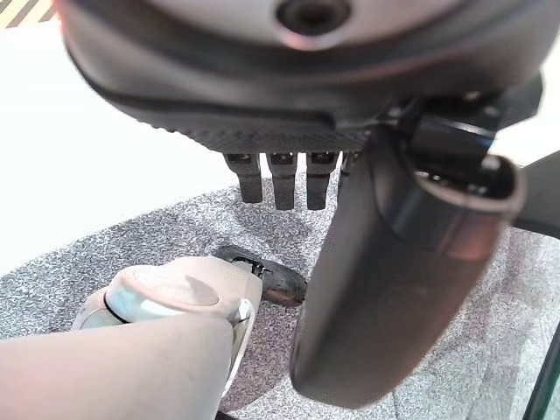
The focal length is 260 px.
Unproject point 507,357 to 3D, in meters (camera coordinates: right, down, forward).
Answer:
(0.463, 0.296, 0.570)

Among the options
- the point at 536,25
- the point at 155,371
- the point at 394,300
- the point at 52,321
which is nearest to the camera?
the point at 536,25

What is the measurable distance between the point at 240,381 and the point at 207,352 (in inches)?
15.73

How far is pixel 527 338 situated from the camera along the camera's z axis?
0.582 meters

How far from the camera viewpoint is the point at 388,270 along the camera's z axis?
60 mm

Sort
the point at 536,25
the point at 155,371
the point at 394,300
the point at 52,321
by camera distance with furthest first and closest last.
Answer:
1. the point at 52,321
2. the point at 155,371
3. the point at 394,300
4. the point at 536,25

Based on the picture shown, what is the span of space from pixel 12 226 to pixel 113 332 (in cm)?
50.6

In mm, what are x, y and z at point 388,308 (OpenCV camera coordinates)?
(23, 22, 65)

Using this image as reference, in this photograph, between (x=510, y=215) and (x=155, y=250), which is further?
(x=155, y=250)

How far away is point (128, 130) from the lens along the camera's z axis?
476 millimetres

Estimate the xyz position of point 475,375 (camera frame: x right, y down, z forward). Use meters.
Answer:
(0.383, 0.325, 0.553)

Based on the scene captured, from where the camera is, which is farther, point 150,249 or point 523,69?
point 150,249

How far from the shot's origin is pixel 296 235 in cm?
51.3

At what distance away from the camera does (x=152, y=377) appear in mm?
104

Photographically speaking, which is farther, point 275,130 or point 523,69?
point 275,130

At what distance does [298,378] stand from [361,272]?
54 millimetres

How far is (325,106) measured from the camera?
54mm

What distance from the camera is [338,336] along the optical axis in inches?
2.97

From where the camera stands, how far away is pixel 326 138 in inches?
2.86

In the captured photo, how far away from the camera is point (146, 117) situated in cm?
6.1

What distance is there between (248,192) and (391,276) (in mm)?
134

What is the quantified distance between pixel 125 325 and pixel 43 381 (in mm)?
55

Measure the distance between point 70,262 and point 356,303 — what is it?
1.796 feet
